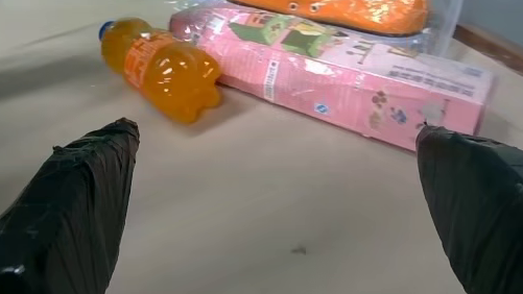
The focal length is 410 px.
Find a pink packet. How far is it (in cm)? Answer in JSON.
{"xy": [372, 89], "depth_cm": 29.6}
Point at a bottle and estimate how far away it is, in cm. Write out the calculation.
Location: (172, 73)
Edges: (139, 90), (180, 40)
Size in pixels = sqrt((180 - 139)^2 + (90 - 40)^2) = 65 px
Actual size: about 5.2 cm
Depth = focal length * actual size / size in pixels = 410 * 5.2 / 65 = 32.8 cm
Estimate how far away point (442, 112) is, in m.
0.273
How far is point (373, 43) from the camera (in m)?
0.319
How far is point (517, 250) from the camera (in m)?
0.065
